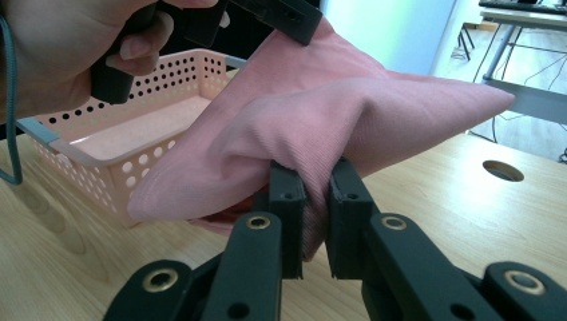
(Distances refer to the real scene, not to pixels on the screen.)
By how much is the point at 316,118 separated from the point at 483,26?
6071 millimetres

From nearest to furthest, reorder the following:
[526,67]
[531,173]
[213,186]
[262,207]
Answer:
1. [262,207]
2. [213,186]
3. [531,173]
4. [526,67]

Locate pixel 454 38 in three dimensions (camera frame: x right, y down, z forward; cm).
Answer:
(111.1, -79.3, 187.3)

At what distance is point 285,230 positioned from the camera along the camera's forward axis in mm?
77

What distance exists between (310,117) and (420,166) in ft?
1.159

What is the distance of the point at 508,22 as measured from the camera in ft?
4.463

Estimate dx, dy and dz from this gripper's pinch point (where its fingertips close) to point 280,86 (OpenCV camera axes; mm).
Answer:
(-11, -53, 72)

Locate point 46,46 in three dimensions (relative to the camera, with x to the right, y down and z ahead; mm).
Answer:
(-114, -55, 139)

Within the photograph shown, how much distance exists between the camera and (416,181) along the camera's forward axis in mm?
371

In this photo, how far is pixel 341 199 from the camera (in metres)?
0.075

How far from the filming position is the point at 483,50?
3814 millimetres

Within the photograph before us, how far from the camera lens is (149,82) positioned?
0.445 meters

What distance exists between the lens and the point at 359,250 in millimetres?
78

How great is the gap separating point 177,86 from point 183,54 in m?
0.053

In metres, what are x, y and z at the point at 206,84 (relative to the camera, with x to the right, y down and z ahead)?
(-0.136, -0.134, 0.518)

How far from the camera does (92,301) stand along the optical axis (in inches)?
8.54

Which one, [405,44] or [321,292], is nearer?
[321,292]

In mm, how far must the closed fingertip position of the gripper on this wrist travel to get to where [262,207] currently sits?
33

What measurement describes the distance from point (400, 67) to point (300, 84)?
173.5 centimetres

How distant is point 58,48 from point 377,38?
1.804 metres

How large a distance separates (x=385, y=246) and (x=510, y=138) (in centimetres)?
234.5

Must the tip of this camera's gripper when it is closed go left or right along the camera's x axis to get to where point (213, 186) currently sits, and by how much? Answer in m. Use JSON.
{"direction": "left", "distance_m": 0.036}

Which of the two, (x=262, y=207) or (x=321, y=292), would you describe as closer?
(x=262, y=207)

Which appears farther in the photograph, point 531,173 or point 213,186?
point 531,173

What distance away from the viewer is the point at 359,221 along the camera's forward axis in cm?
7.6

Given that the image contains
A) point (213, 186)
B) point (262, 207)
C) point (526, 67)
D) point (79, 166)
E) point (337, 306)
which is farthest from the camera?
point (526, 67)

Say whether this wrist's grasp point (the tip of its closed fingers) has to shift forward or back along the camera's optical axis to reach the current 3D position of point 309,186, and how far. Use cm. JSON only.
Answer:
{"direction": "back", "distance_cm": 2.7}
